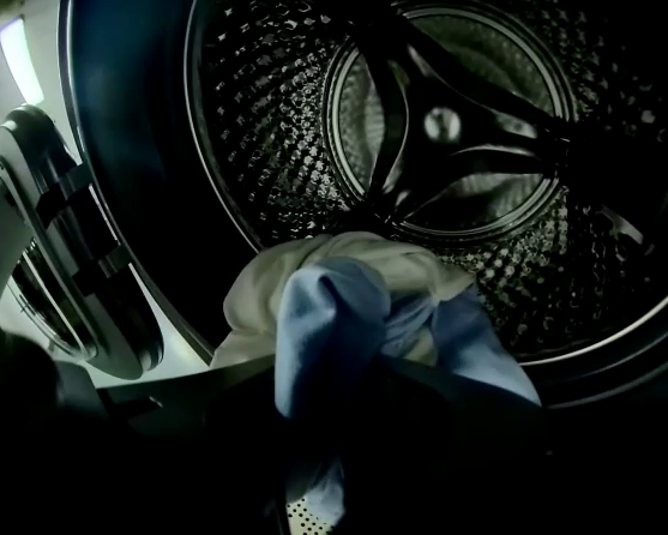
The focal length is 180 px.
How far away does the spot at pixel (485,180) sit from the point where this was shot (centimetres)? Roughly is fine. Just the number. 27
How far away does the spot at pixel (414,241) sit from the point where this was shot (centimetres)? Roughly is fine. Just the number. 41
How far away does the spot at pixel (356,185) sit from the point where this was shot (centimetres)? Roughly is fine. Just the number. 43
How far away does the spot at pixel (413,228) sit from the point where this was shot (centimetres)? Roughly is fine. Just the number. 41
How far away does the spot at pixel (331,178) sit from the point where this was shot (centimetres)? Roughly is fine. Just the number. 41
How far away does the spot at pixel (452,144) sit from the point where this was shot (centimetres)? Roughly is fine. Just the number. 27
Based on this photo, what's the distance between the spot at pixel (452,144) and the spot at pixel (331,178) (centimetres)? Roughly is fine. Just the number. 27
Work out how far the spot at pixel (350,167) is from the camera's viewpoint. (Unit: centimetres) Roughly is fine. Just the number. 42
